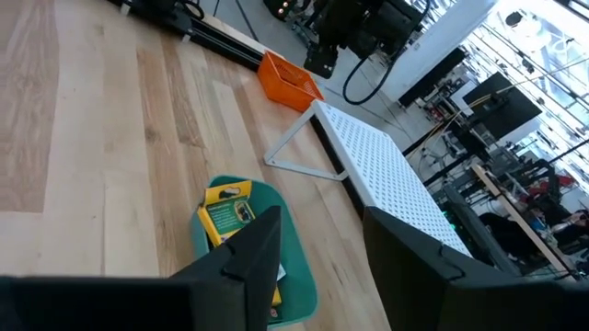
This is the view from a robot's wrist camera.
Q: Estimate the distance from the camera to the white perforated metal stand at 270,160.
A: 19.8 inches
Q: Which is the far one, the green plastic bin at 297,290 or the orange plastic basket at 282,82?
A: the orange plastic basket
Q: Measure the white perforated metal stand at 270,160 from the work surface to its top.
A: 4.5 inches
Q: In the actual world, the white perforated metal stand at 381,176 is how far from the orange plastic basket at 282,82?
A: 13.0 inches
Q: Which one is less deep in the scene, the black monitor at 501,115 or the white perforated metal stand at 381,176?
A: the white perforated metal stand
